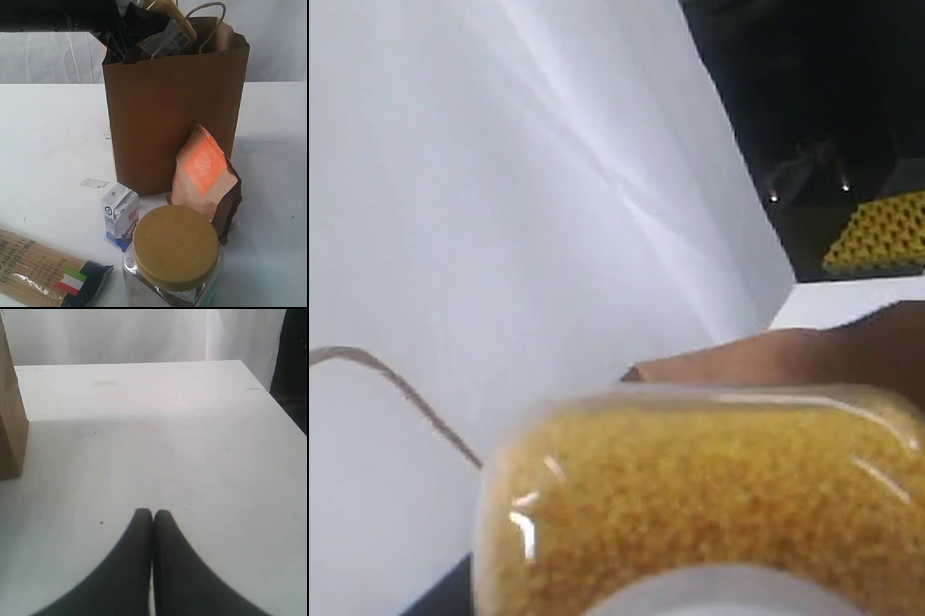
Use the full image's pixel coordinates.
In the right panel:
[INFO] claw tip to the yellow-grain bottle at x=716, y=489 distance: 37 millimeters
